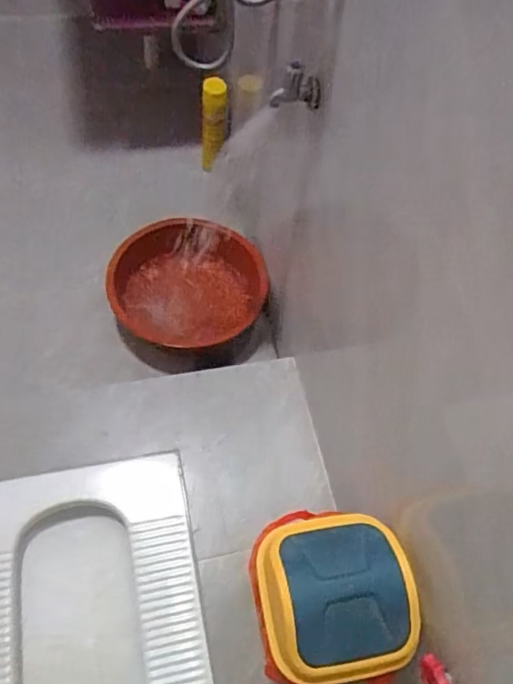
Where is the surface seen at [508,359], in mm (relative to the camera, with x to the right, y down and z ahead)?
(555, 40, 1192)

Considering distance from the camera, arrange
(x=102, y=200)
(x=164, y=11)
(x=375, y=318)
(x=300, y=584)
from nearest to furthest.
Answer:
(x=300, y=584)
(x=375, y=318)
(x=164, y=11)
(x=102, y=200)

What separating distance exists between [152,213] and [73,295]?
1.477 feet

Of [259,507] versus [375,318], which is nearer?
[259,507]

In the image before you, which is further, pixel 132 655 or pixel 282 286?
pixel 282 286

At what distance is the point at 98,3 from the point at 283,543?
5.404 feet

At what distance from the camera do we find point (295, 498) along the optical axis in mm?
1061

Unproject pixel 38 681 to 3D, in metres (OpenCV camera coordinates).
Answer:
(-0.401, 0.622, 0.948)

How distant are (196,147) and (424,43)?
31.43 inches

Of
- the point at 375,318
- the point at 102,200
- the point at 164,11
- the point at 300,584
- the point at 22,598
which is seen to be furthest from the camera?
the point at 102,200

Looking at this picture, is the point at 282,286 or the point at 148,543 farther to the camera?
the point at 282,286

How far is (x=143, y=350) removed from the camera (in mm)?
1299

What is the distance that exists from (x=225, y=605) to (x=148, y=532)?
0.20 meters

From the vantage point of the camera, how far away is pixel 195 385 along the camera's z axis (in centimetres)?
116.4

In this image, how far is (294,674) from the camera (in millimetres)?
669

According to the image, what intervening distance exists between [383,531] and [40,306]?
1.05 metres

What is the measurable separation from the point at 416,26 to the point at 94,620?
1251 mm

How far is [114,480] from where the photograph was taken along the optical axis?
1061mm

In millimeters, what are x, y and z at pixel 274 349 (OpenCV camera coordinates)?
(44, 21, 1311)

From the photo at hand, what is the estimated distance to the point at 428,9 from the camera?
3.171 feet

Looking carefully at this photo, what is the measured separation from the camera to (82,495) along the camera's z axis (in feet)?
3.42

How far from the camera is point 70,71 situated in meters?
1.83

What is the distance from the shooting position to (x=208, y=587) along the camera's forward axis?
968 mm
